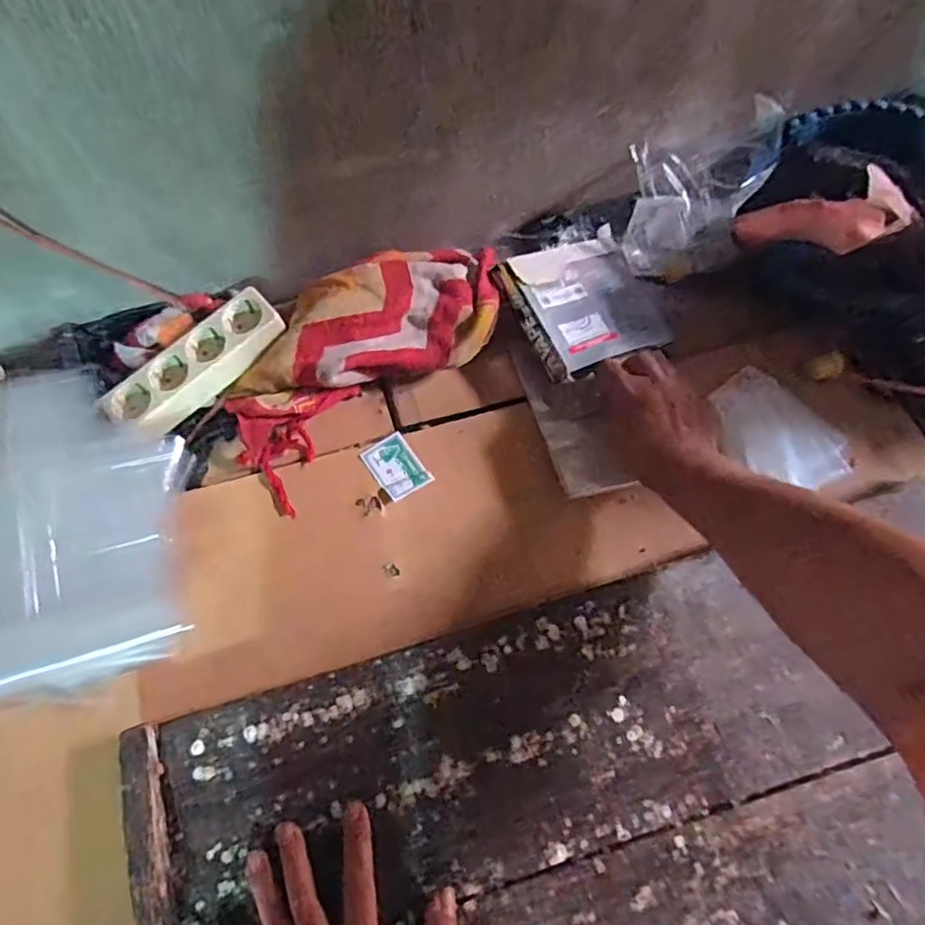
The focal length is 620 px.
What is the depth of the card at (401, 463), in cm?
58.9
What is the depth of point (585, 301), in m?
0.605
